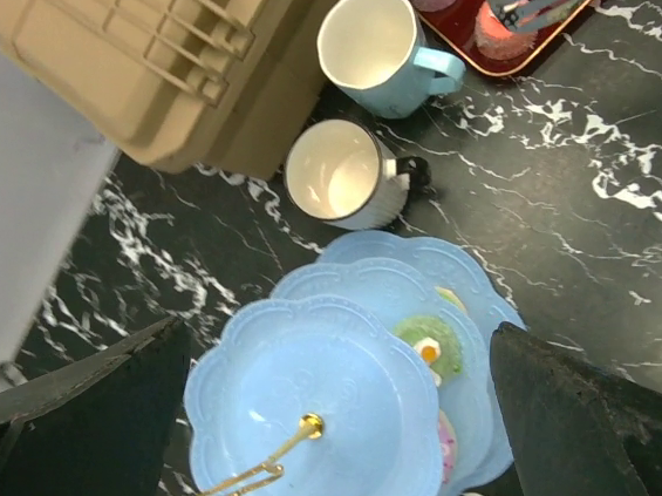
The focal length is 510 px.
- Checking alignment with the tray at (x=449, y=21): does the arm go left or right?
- right
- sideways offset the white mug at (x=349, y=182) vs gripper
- right: 5 millimeters
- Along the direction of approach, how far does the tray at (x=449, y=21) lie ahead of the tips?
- 406 millimeters
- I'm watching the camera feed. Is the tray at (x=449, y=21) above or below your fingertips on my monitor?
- above
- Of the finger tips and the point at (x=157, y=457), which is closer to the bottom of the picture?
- the point at (x=157, y=457)
